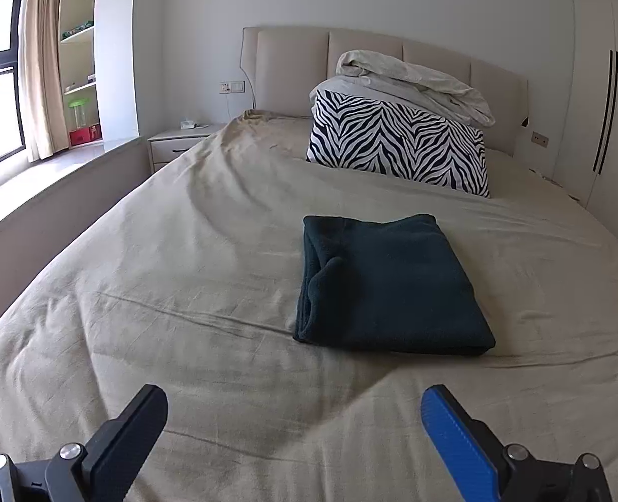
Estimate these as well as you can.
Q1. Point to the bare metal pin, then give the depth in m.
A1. Not in the image.

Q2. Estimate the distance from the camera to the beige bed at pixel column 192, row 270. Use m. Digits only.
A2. 0.375

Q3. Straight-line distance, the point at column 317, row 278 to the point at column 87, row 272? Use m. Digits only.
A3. 0.321

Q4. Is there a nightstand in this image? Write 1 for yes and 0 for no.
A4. 1

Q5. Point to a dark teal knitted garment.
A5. column 388, row 285

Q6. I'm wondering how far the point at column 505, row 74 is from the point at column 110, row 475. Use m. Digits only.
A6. 2.322

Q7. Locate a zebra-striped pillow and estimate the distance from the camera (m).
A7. column 398, row 144, 0.847 m

